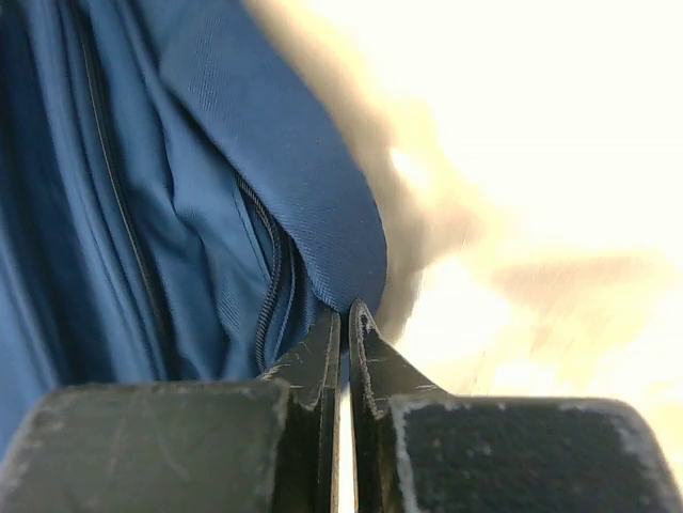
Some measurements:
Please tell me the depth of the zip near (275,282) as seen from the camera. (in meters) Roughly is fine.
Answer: ~0.15 meters
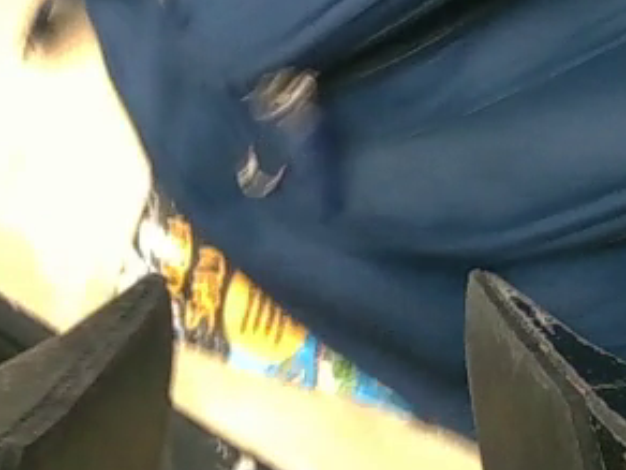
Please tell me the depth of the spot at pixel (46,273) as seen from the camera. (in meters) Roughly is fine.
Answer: ~0.35 meters
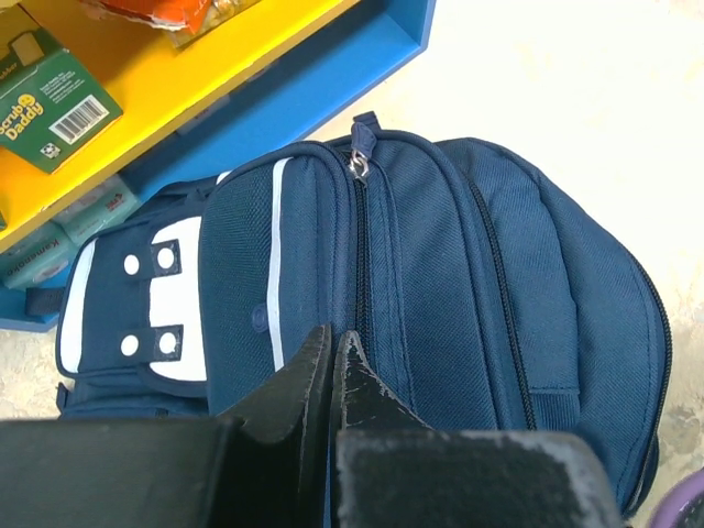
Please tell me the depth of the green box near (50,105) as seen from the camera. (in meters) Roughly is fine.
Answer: ~0.27 meters
